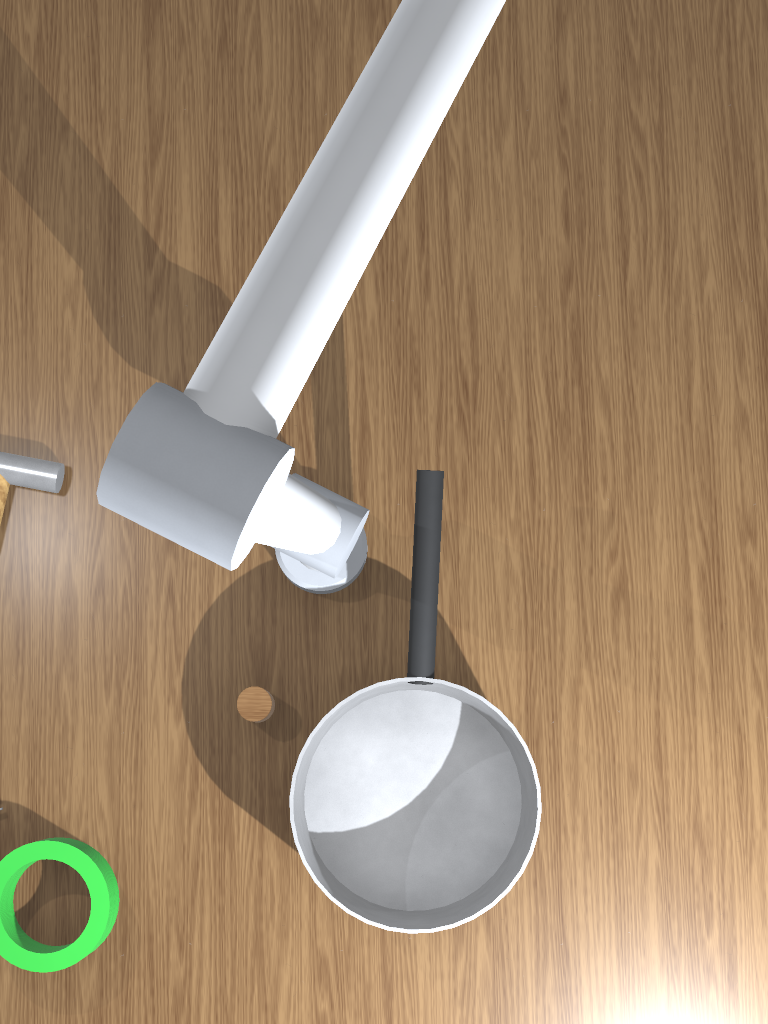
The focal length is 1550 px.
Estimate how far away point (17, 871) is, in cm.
129.3
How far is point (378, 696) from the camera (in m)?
1.348
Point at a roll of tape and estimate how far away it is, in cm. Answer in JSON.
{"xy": [99, 892], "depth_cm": 128.0}
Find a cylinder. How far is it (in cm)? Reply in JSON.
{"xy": [255, 704], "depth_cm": 131.4}
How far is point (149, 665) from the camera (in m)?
1.356
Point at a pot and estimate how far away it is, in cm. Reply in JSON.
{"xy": [416, 782], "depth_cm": 133.7}
